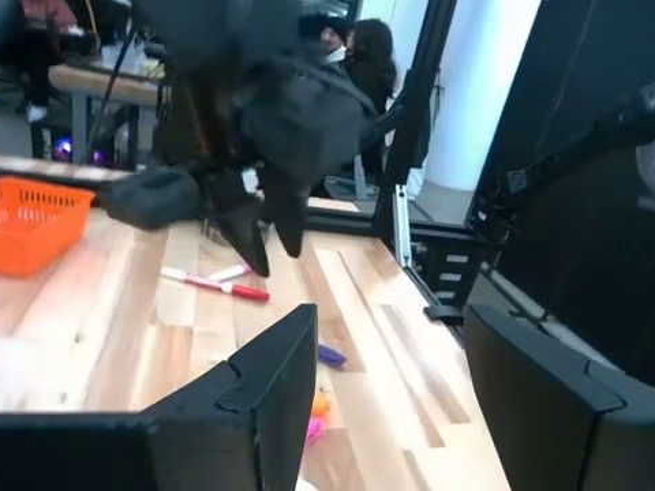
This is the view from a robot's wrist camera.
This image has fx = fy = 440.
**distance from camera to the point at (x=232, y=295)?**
21.6in

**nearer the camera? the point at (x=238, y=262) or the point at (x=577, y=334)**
The point at (x=238, y=262)

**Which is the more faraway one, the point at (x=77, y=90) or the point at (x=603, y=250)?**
The point at (x=603, y=250)

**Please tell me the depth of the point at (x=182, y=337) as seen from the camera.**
18.0in

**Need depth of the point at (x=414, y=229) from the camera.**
33.0in

